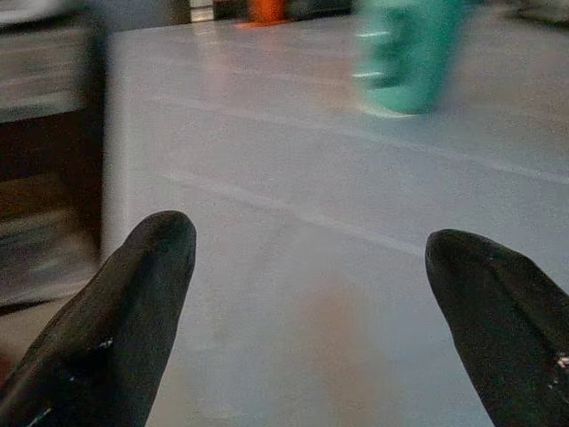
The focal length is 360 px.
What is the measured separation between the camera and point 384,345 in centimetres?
13.3

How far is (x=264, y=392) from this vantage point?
12.3 cm

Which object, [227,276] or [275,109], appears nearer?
[227,276]

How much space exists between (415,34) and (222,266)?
0.671ft

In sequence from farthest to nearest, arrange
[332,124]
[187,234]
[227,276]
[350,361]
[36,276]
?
1. [36,276]
2. [332,124]
3. [227,276]
4. [350,361]
5. [187,234]

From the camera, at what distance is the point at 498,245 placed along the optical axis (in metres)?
0.08

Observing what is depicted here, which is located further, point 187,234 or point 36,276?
point 36,276

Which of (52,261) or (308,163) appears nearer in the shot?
(308,163)

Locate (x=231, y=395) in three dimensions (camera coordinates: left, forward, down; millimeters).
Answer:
(19, 122, 62)

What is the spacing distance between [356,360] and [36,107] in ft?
1.35

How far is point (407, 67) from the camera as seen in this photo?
0.26 m

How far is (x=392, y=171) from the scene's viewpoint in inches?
9.20

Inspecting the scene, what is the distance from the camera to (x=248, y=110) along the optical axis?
1.073 ft

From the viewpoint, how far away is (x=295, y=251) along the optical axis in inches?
6.99

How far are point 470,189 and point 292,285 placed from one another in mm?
129

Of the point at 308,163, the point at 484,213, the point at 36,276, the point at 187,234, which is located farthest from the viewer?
the point at 36,276

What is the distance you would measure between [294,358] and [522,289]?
0.284ft

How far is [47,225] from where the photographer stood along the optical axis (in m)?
0.94

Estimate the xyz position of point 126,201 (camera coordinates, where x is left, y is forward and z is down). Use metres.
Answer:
(0.098, 0.221, -0.006)

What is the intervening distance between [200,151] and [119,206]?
7.4cm

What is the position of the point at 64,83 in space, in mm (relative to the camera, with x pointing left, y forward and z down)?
(263, 426, -152)

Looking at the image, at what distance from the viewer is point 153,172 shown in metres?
0.25

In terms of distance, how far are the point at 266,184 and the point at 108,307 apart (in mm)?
169
